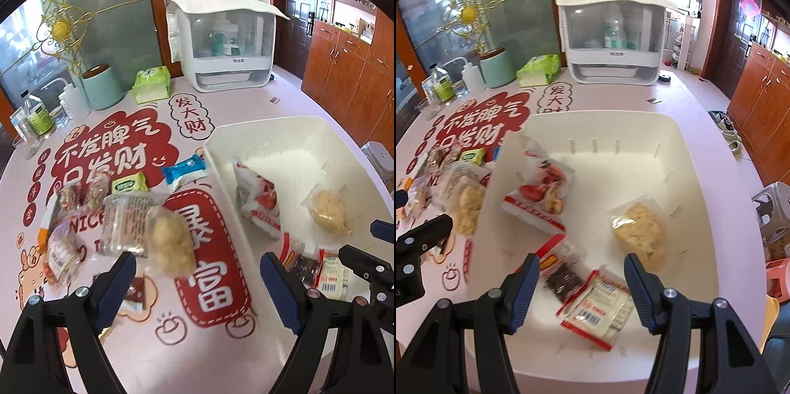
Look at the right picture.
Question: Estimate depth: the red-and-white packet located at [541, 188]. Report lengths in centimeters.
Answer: about 21.0 centimeters

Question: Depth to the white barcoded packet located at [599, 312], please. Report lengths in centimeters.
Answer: about 18.3 centimeters

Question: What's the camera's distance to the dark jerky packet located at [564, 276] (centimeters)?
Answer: about 19.9 centimeters

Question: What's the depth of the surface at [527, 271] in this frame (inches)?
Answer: about 3.5 inches

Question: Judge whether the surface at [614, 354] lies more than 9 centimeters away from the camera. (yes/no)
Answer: yes

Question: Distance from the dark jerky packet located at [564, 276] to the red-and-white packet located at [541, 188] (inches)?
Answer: about 4.2 inches

